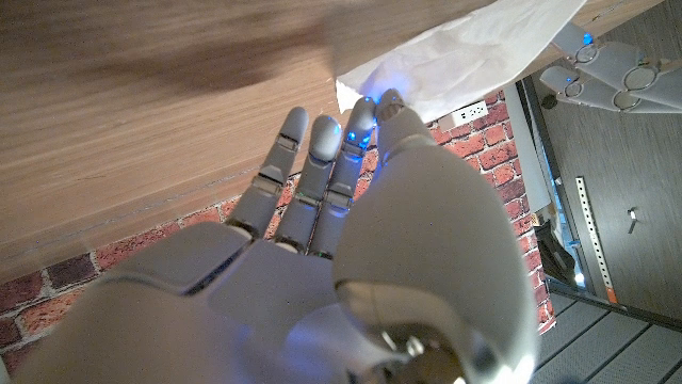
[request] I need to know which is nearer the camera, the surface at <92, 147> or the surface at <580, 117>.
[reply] surface at <92, 147>
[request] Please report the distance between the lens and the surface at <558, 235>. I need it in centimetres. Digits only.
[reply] 188
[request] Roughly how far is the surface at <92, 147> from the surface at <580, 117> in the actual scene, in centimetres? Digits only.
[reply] 222
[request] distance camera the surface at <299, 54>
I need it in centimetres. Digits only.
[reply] 15
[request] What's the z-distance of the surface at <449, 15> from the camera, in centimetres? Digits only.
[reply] 18
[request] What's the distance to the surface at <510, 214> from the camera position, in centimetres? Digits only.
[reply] 91
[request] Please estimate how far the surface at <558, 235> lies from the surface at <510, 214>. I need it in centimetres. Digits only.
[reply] 145
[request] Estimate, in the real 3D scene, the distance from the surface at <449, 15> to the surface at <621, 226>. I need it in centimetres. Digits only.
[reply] 219
